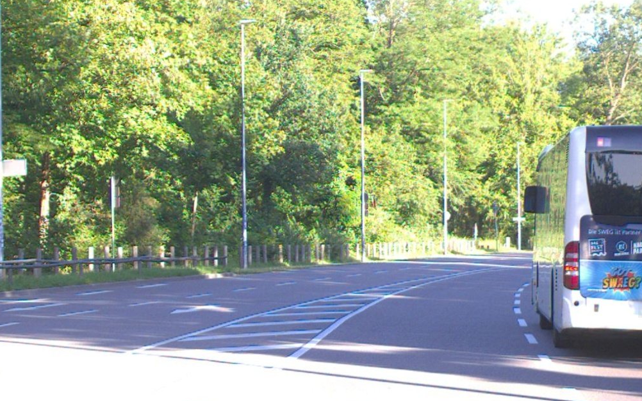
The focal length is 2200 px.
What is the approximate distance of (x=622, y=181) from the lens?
2599 centimetres

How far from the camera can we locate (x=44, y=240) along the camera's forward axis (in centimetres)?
6534

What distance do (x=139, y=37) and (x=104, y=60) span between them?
5.38m

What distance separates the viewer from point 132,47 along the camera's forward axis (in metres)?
71.7

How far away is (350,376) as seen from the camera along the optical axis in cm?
2366

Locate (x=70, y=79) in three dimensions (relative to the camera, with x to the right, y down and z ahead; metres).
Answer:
(-7.99, -3.82, 70.20)

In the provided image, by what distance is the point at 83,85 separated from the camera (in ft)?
217

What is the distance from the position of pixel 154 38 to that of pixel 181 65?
10.0ft

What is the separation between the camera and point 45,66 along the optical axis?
66.8m

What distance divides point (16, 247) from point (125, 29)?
7227 millimetres

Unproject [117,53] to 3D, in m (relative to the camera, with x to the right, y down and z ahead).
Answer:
(-6.13, -4.40, 66.35)

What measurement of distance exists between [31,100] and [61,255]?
4.75 meters

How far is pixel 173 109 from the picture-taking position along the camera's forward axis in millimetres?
67956

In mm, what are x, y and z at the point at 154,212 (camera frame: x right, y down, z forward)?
(-5895, 427, 77869)

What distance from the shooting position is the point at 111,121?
7032cm

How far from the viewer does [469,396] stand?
2098 centimetres

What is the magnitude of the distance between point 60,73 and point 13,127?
3544 mm
